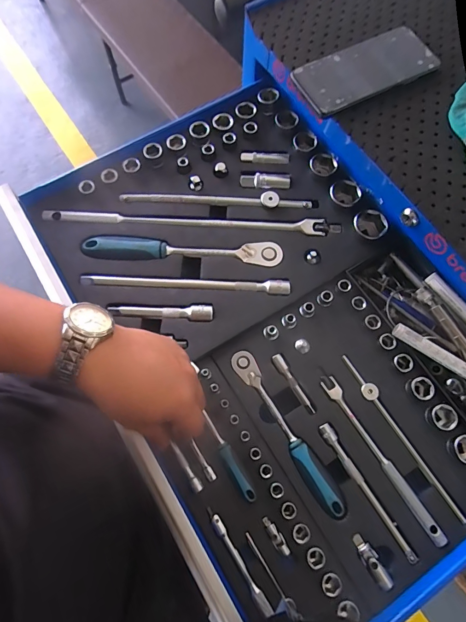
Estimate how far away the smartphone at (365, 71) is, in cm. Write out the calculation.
Opposite edges: (303, 95), (425, 44)
True span across the line of sight ~ 15.3 cm
Apparent span = sqrt((425 - 303)**2 + (95 - 44)**2) = 132 px
Focal length ~ 360 px
Distance from the camera = focal length * true span / apparent span = 360 * 15.3 / 132 = 41.7 cm
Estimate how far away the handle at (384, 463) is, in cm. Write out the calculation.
Opposite edges: (324, 377), (444, 546)
True span across the line of sight ~ 21.3 cm
Apparent span = sqrt((444 - 324)**2 + (546 - 377)**2) = 207 px
Distance from the camera = focal length * true span / apparent span = 360 * 21.3 / 207 = 37.0 cm
